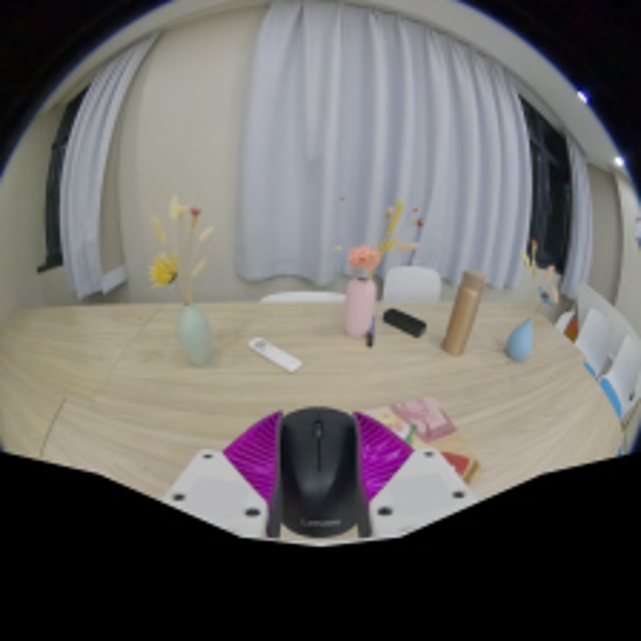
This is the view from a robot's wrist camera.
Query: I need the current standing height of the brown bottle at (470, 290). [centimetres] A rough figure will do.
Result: Its top is 20 cm up.
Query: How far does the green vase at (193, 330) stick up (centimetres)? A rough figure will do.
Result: It's 13 cm tall.
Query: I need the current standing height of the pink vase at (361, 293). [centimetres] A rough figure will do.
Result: It's 14 cm tall.
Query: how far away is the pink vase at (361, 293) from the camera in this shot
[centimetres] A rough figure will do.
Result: I'd estimate 56 cm.
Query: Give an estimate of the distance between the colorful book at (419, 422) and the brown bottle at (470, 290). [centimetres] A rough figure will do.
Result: Around 31 cm.
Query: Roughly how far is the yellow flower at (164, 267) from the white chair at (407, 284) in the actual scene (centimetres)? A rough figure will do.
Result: Around 109 cm, point to point.
